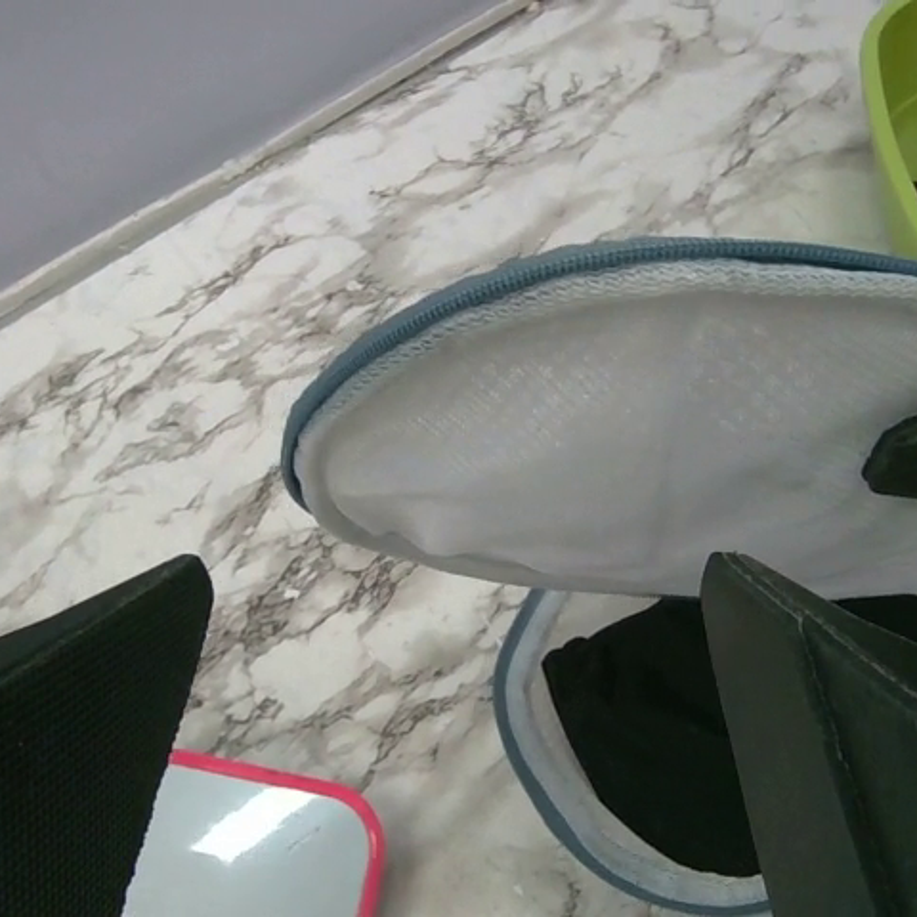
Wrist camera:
How far forward until the jaws are level with the laundry bag at (608, 419), in cm?

1.4 cm.

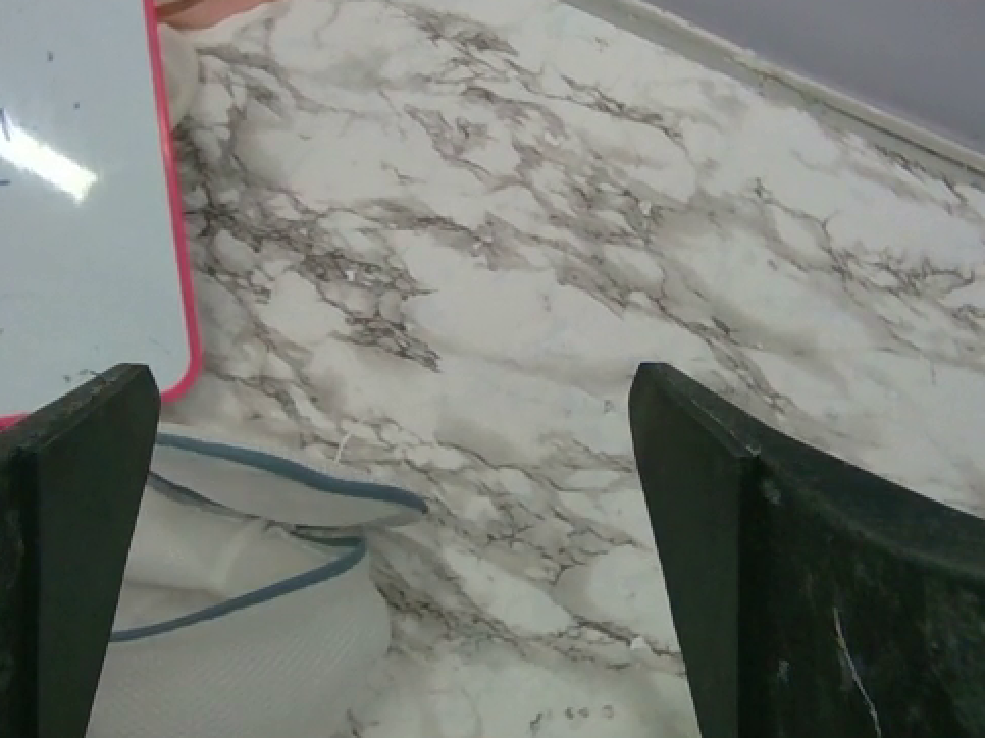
How far forward until the jaws are level with the bag at (251, 635), in cm?

6.1 cm.

